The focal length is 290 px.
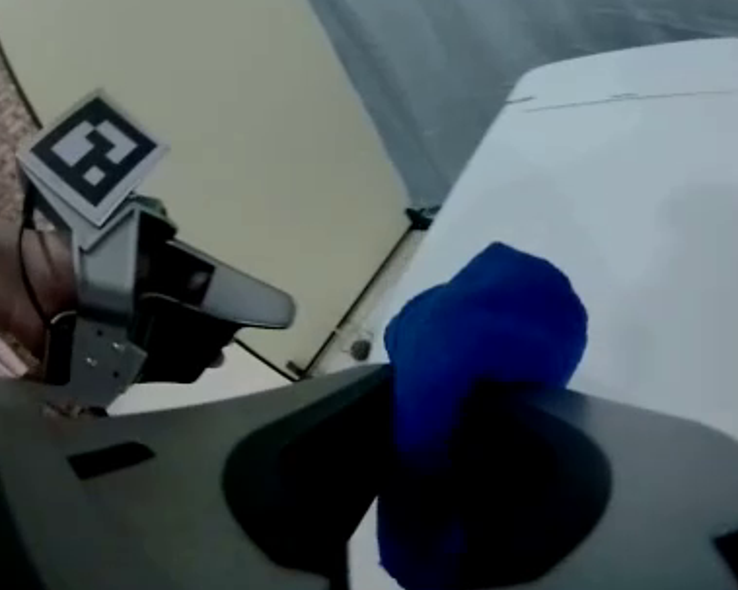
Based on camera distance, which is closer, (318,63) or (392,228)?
(318,63)

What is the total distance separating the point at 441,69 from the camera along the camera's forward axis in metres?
0.615

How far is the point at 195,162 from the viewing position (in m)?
0.660

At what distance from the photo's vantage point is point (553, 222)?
0.676 feet

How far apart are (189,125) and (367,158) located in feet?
1.886

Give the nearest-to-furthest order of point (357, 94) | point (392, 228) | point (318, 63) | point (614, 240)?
point (614, 240) < point (318, 63) < point (357, 94) < point (392, 228)

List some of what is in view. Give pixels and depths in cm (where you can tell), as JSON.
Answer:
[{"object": "lid", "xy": [713, 232]}, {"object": "cloth", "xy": [491, 322], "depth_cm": 8.6}]

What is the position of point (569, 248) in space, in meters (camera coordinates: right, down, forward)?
(0.149, -0.029, 0.186)

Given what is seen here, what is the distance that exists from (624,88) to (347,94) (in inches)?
34.30

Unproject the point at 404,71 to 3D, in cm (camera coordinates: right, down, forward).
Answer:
(8.4, -65.7, 69.9)

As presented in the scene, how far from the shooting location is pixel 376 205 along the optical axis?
103.3 cm

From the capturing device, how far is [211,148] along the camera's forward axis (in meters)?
0.672

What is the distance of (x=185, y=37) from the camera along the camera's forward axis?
532 mm

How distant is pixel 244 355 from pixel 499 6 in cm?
112.8

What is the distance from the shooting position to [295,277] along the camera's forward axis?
2.933ft

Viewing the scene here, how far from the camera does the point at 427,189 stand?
41.94 inches

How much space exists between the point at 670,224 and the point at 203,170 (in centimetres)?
88.1
